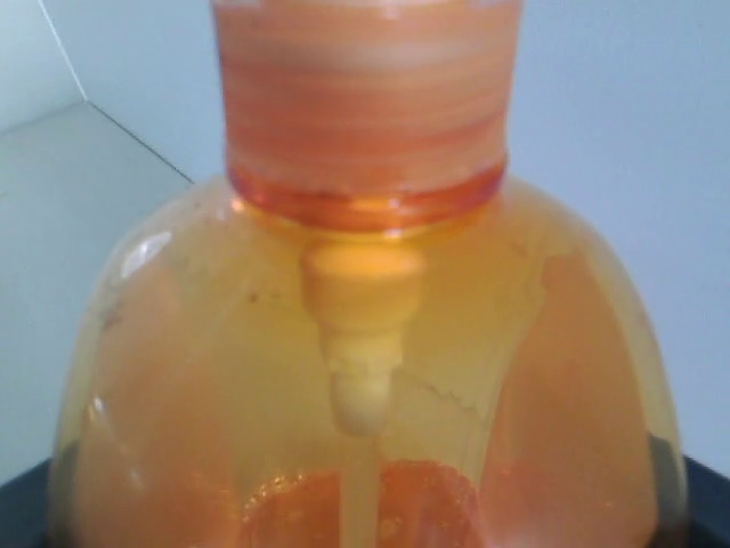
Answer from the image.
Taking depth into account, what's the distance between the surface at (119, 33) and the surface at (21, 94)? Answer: Approximately 27.8 cm.
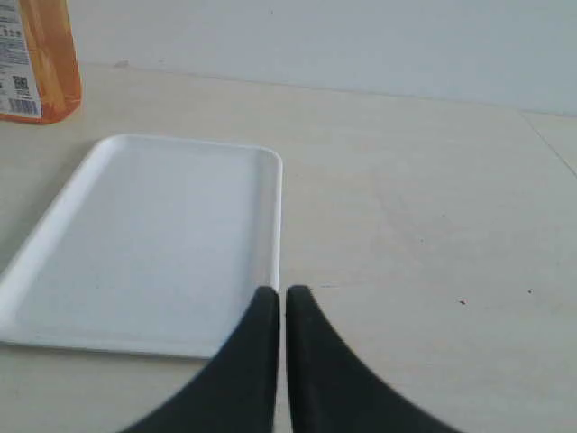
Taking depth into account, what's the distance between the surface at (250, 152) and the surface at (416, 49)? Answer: Approximately 30.4 cm.
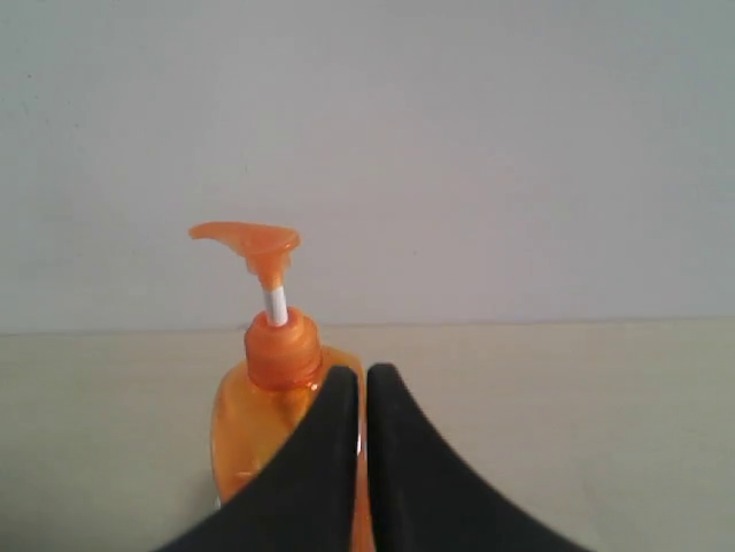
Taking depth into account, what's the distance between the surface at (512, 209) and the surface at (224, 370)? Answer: Approximately 35.9 cm.
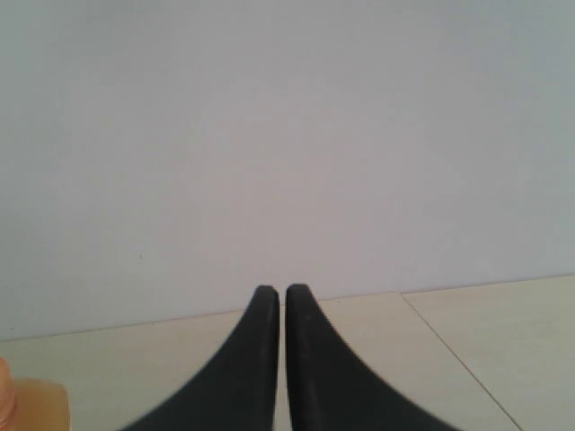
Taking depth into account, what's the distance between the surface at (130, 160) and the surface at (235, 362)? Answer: Approximately 45.7 cm.
